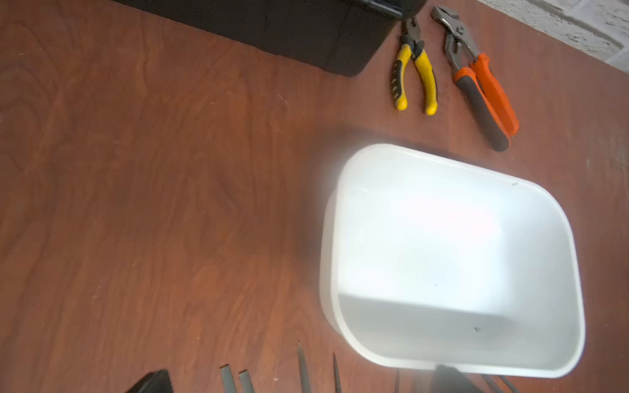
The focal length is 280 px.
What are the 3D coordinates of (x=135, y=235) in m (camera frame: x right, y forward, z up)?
(-0.150, 0.229, -0.030)

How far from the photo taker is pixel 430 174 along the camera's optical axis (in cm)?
28.3

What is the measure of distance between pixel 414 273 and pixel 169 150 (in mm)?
263

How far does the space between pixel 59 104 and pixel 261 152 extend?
176 mm

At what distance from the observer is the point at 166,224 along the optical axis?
23.9 centimetres

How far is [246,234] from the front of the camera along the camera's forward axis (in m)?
0.26

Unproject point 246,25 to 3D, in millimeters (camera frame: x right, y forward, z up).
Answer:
(-67, 285, 155)

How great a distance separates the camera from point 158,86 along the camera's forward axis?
27.2 centimetres

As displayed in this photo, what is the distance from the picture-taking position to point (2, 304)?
190 millimetres

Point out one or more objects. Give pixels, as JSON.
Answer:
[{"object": "storage box", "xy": [327, 242]}]

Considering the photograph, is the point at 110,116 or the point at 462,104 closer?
the point at 110,116

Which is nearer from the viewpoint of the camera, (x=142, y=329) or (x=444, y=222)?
(x=142, y=329)

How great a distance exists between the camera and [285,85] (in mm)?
314

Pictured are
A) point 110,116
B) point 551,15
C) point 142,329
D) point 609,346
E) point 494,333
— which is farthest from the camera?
point 551,15

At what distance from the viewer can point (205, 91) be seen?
0.28 meters

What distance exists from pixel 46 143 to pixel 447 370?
314 millimetres

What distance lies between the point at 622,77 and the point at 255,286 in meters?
0.70

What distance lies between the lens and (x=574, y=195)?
1.338 ft
